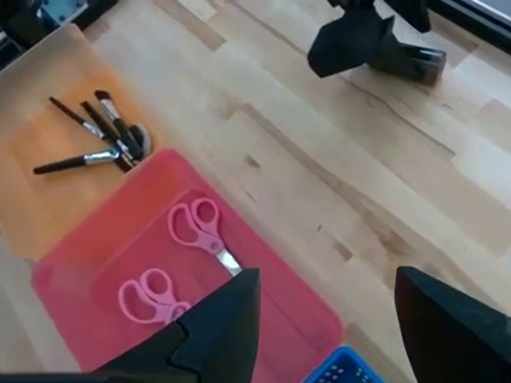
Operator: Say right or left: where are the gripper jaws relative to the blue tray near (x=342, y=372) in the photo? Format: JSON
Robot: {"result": "left"}
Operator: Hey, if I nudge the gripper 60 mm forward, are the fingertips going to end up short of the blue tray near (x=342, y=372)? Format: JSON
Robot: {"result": true}
